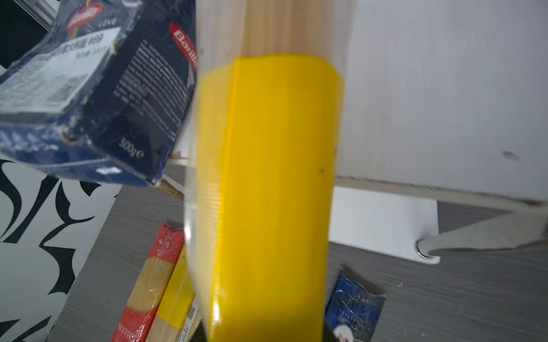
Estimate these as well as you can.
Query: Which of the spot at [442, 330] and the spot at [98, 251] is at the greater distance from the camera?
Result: The spot at [98, 251]
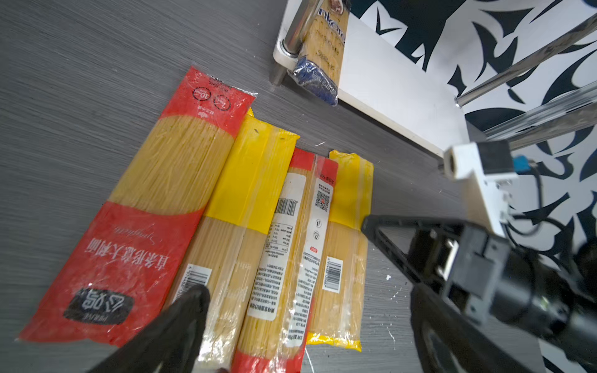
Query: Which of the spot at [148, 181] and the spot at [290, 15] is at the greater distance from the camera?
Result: The spot at [290, 15]
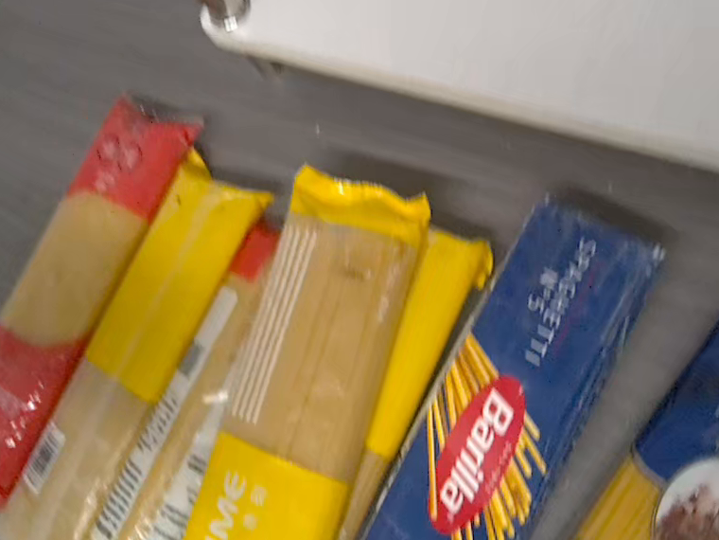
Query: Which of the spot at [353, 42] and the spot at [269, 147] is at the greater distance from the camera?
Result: The spot at [269, 147]
